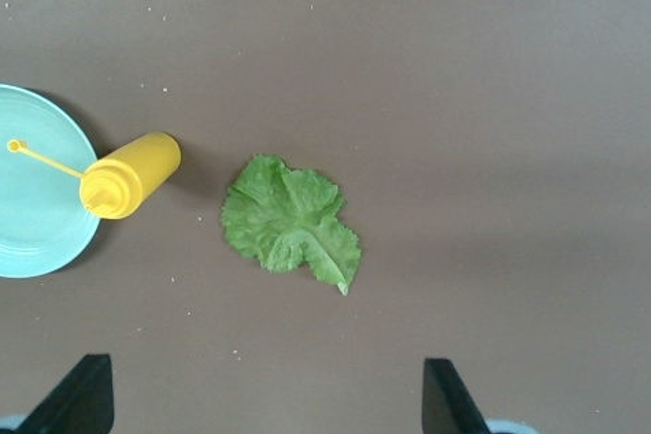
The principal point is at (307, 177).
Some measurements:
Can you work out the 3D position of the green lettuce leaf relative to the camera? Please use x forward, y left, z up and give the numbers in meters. (0.544, 0.027, -0.046)
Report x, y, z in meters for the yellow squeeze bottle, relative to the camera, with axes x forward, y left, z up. (0.393, 0.139, -0.003)
